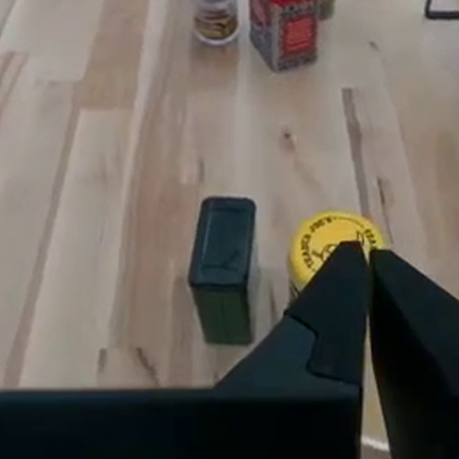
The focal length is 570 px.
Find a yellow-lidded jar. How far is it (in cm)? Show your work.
Pixel: (336, 227)
Edges: (288, 264), (369, 221)
Size in the image = √((369 - 288)² + (264 - 221)²) = 92 px
Real size ≈ 4.7 cm
Depth = focal length · real size / size in the image = 570 · 4.7 / 92 = 29.1 cm
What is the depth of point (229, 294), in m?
0.300
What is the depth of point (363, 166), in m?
0.454
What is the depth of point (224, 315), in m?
0.324
